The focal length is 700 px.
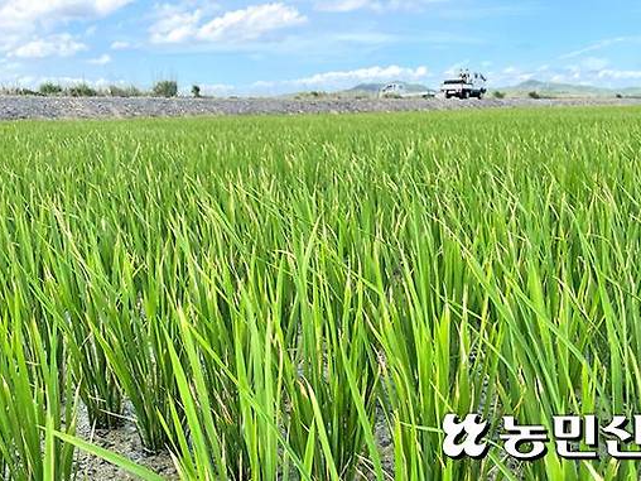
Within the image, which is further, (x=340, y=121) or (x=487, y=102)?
(x=487, y=102)

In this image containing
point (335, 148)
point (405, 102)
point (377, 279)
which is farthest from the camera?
point (405, 102)

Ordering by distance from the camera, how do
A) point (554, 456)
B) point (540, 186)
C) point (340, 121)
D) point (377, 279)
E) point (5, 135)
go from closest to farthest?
point (554, 456) < point (377, 279) < point (540, 186) < point (5, 135) < point (340, 121)

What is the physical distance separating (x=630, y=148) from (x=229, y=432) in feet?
8.43

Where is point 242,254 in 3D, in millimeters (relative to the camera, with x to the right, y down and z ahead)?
(-130, 23, 1177)

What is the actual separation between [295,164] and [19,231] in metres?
1.29

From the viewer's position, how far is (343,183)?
1898 mm

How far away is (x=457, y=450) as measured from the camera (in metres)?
0.64

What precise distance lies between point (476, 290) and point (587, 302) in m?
0.17

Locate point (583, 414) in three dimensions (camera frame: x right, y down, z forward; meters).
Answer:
(0.23, 0.15, 0.62)

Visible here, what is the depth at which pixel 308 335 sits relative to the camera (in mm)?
842

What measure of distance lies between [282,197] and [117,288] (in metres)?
0.63

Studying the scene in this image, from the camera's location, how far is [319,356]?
802mm

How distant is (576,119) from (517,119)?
70 centimetres

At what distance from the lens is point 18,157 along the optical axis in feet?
11.0

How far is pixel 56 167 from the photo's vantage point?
9.44 ft

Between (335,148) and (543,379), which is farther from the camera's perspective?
(335,148)

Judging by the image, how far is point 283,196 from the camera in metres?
1.65

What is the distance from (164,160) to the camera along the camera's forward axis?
10.1 feet

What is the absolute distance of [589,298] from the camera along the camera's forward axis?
3.45 feet

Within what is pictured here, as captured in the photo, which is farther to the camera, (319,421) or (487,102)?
(487,102)

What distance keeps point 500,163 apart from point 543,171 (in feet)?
0.94

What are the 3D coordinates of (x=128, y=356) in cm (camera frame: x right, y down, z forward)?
(-27, 17, 100)
